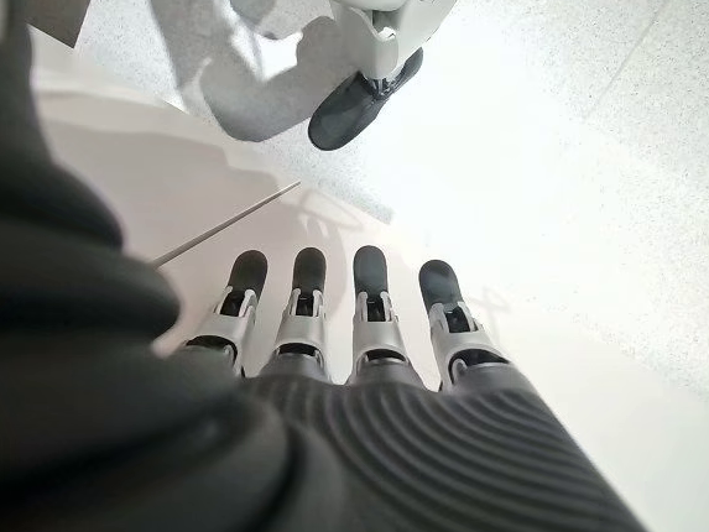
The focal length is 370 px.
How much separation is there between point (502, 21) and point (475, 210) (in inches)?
9.43

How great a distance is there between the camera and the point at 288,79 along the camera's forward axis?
48.5 centimetres

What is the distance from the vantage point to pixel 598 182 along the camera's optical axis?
1.790 ft

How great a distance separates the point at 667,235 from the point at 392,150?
15.74 inches

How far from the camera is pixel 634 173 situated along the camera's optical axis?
0.543 metres

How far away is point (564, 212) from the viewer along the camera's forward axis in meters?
0.555

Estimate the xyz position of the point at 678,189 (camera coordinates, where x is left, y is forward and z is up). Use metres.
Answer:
(-0.436, 0.547, 0.103)

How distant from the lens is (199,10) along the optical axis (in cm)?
45.8

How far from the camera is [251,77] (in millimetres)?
480

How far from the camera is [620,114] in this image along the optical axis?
523mm

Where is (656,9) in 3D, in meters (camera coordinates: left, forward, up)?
(-0.370, 0.487, 0.317)

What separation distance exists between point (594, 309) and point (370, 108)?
43.9 cm

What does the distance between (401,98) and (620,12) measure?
280 mm

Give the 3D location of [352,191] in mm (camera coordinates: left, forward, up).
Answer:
(4, 536, 108)

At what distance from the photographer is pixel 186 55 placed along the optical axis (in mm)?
468

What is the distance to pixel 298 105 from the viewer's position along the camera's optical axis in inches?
19.48

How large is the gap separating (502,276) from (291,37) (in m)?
0.445

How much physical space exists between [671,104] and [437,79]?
0.985ft
